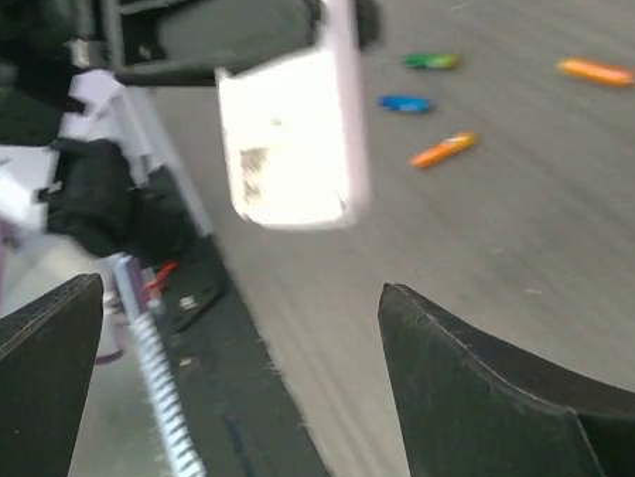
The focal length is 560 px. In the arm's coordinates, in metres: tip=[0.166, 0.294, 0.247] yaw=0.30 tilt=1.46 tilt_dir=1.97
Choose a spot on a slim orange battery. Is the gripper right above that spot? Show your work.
Slim orange battery: at (465, 139)
Going straight down, the gripper lands at: (520, 425)
Gap right in the image ≈ 0.012 m (measured parallel to the ground, though from here the point appears left of the landing spot)
Gap up in the image ≈ 0.182 m
Image right, in the arm's axes = (cos(yaw), sin(yaw)) = (cos(0.30), sin(0.30)) = (0.955, 0.296)
Image up, in the arm's axes = (-sin(yaw), cos(yaw)) = (-0.296, 0.955)
Move = gap right · image right + gap up · image up = 0.012 · (0.955, 0.296) + 0.182 · (-0.296, 0.955) = (-0.042, 0.177) m
New position = tip + move = (0.166, 0.294) + (-0.042, 0.177) = (0.124, 0.471) m
Distance to move = √((-0.042)² + 0.177²) = 0.182 m
Lined up (within 0.02 m)? 0.182 ≥ 0.02, so no
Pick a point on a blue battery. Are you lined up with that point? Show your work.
Blue battery: at (399, 104)
Going straight down, the gripper lands at: (520, 425)
Gap right in the image ≈ -0.028 m
Gap up in the image ≈ 0.236 m
Image right, in the arm's axes = (cos(yaw), sin(yaw)) = (cos(0.30), sin(0.30)) = (0.955, 0.296)
Image up, in the arm's axes = (-sin(yaw), cos(yaw)) = (-0.296, 0.955)
Move = gap right · image right + gap up · image up = -0.028 · (0.955, 0.296) + 0.236 · (-0.296, 0.955) = (-0.097, 0.217) m
New position = tip + move = (0.166, 0.294) + (-0.097, 0.217) = (0.069, 0.511) m
Distance to move = √((-0.097)² + 0.217²) = 0.238 m
Lined up (within 0.02 m)? 0.238 ≥ 0.02, so no
